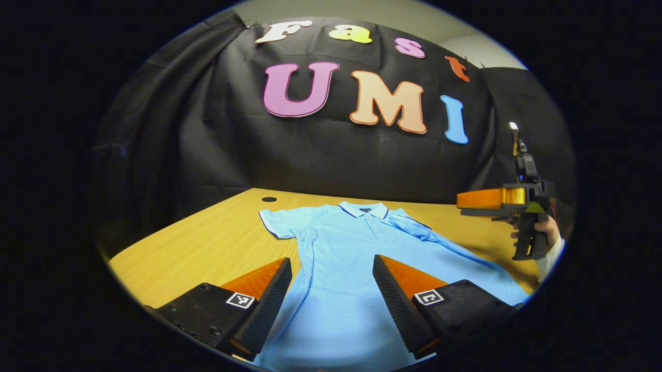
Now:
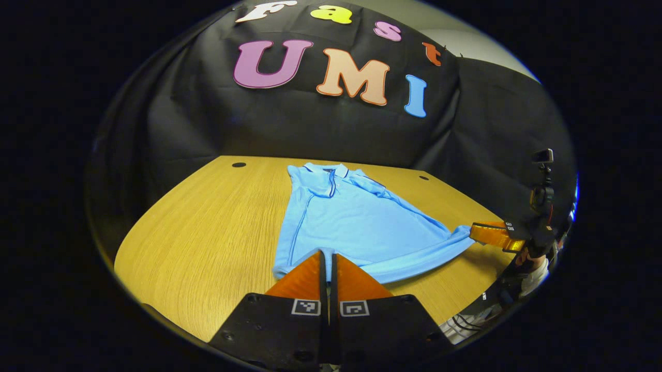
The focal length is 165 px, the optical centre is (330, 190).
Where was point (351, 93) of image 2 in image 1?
[388, 121]
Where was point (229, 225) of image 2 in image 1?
[235, 268]
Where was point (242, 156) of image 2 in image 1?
[275, 190]
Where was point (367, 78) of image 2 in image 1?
[402, 102]
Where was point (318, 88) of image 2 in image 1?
[352, 116]
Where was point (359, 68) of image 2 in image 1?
[392, 92]
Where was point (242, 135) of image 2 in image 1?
[275, 167]
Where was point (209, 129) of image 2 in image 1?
[240, 158]
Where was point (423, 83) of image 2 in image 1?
[459, 104]
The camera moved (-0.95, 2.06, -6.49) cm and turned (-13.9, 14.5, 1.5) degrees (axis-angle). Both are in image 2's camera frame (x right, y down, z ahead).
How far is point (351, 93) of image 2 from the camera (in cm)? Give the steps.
Match in image 1: (388, 121)
Lens distortion: too large to triangulate
Depth by eye ≈ 58.2 cm
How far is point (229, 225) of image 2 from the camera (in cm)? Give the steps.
Match in image 1: (235, 268)
Lens distortion: too large to triangulate
Depth by eye ≈ 23.9 cm
